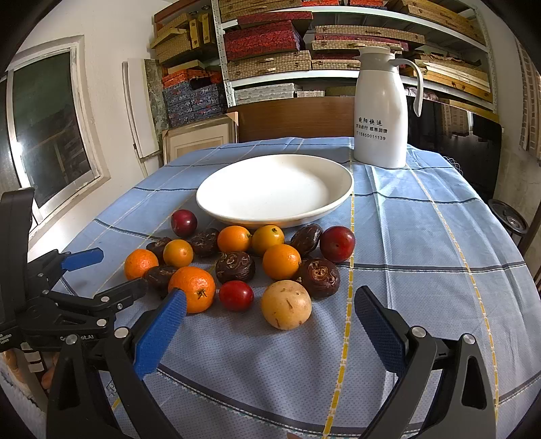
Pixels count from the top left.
### Does the pale yellow fruit at <286, 304> measure wider than 3 inches across?
no

### Give me the depth of the white plate. Round it.
14 inches

### Tell me the distance from the camera to the pale yellow fruit at <286, 304>. Round it.
6 inches

